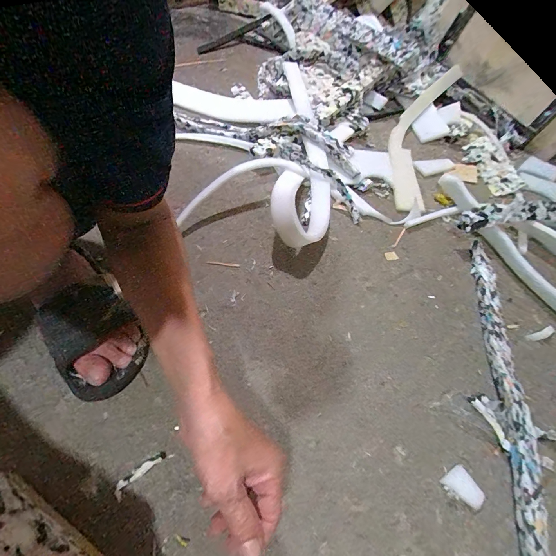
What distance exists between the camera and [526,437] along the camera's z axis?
1.228ft

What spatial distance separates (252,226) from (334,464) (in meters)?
0.397

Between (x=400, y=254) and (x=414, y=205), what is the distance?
0.109 metres

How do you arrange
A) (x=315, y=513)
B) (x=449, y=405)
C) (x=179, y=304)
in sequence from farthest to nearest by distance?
(x=449, y=405) → (x=315, y=513) → (x=179, y=304)

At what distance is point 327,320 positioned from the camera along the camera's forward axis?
47.3cm

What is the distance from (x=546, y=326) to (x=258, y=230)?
1.609ft

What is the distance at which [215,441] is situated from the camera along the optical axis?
0.248 m

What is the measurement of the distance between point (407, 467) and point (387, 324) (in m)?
0.186

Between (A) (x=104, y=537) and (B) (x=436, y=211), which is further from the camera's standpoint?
(B) (x=436, y=211)

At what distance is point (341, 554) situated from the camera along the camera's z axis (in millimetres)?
321

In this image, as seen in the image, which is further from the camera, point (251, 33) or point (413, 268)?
point (251, 33)

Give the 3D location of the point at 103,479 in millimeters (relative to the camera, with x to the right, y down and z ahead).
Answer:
(-194, 224, 346)

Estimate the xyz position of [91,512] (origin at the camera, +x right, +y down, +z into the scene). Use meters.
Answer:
(-0.196, 0.246, 0.326)

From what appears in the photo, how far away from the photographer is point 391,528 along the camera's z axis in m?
0.336

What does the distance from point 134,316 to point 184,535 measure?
258 mm

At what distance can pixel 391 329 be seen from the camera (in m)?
0.470

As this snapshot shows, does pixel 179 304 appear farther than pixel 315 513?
No

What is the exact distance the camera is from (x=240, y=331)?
1.500ft

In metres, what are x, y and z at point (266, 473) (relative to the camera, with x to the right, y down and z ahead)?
(-0.010, 0.162, 0.259)

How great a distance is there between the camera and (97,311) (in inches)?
16.12

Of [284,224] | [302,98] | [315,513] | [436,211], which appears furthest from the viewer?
[302,98]

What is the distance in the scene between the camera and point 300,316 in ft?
1.559

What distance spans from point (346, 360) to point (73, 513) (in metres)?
0.355
